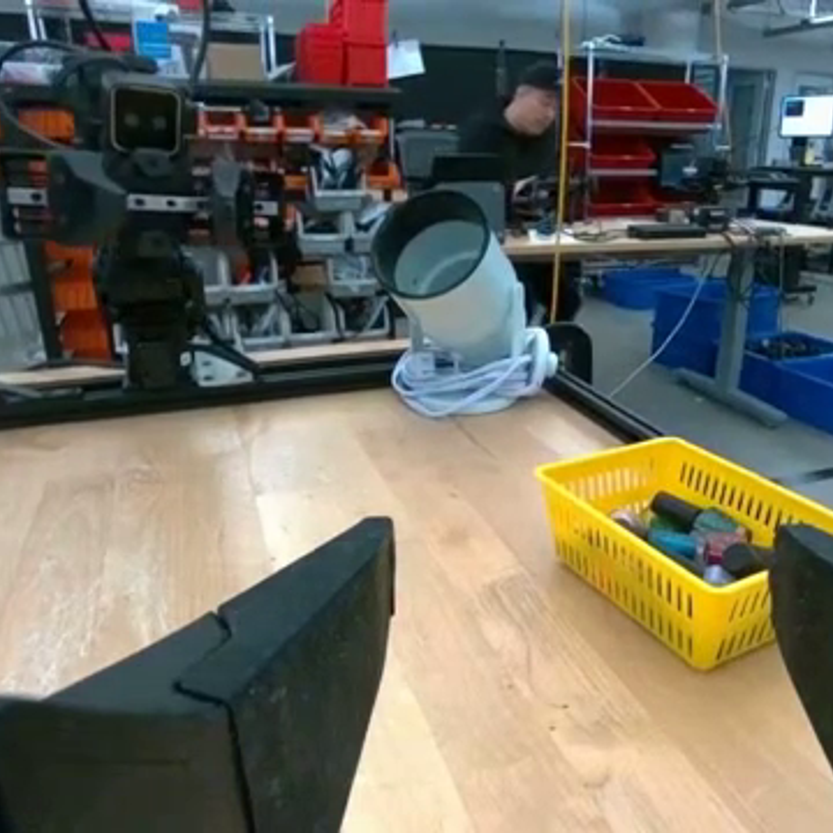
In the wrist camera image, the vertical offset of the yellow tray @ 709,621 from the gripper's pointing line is 0.151 m down.
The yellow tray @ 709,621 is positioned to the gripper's right.
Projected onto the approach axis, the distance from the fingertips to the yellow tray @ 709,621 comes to 0.193 m.
